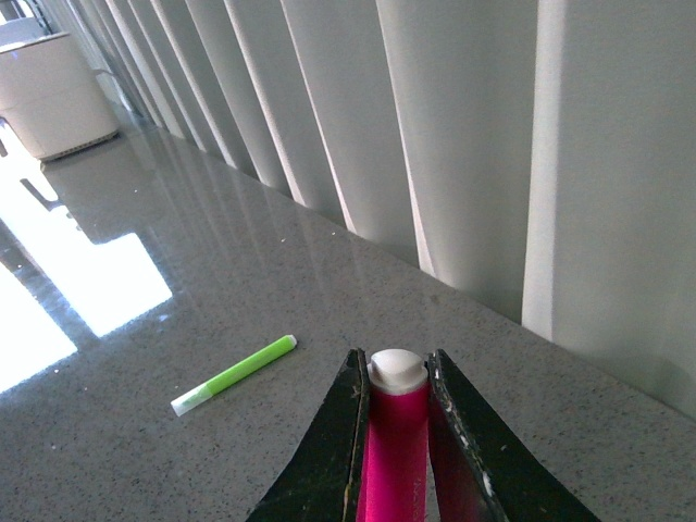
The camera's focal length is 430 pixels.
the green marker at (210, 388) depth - 423 mm.
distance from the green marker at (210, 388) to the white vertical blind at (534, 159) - 352 mm.
